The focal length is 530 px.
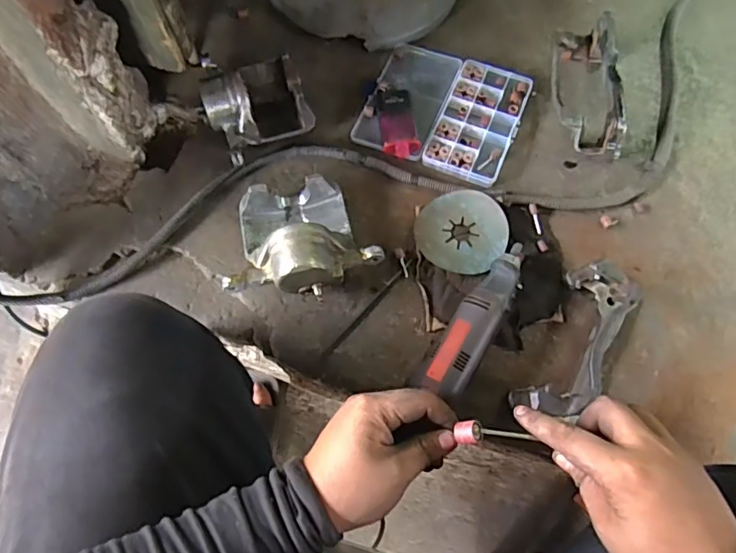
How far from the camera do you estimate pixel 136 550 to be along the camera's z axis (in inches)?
11.48

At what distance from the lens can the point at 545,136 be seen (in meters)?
0.70

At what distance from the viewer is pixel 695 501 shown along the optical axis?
0.939 feet

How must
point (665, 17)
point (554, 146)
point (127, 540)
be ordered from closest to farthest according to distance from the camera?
point (127, 540)
point (554, 146)
point (665, 17)

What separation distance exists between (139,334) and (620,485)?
0.32 metres

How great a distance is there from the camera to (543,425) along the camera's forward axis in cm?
33.4

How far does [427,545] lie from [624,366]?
36.7 cm

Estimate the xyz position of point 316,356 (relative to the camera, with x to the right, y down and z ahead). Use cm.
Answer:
(-5.8, 9.0, 59.1)

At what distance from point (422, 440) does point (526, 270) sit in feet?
1.07

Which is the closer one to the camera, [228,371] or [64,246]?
[228,371]

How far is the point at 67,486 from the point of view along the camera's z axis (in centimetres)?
32.2

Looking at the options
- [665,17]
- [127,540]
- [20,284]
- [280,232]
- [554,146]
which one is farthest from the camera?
[665,17]

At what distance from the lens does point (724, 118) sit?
708 mm

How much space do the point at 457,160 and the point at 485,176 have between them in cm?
4.2

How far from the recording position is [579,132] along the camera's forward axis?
0.65 meters

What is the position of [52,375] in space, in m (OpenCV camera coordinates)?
(-0.207, 0.065, 0.346)

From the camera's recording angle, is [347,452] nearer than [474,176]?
Yes

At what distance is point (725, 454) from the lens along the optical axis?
0.55 m

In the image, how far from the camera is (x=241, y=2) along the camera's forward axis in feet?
2.53

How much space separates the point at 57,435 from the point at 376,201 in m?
0.43

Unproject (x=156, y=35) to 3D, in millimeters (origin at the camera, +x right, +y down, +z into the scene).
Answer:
(-250, -286, 624)

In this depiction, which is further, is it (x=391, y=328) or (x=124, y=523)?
(x=391, y=328)

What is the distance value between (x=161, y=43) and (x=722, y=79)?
0.75 m
